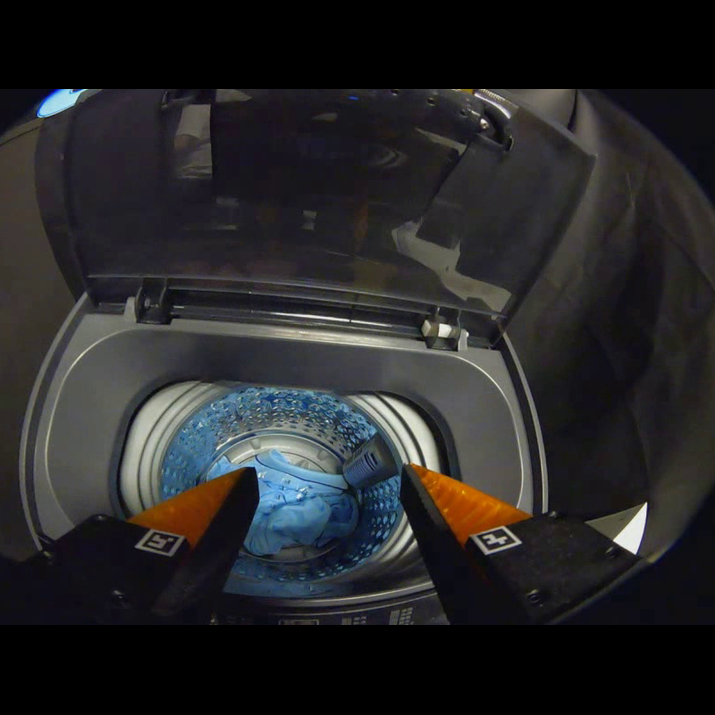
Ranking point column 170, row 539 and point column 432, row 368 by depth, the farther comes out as point column 432, row 368.
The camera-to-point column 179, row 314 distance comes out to 194 mm.
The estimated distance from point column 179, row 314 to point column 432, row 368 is 213 mm.
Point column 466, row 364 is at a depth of 239 mm.
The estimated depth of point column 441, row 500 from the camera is 113 mm.
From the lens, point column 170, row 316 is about 189 mm away.
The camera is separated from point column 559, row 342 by 610 mm.
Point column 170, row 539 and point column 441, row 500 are 110 mm apart.
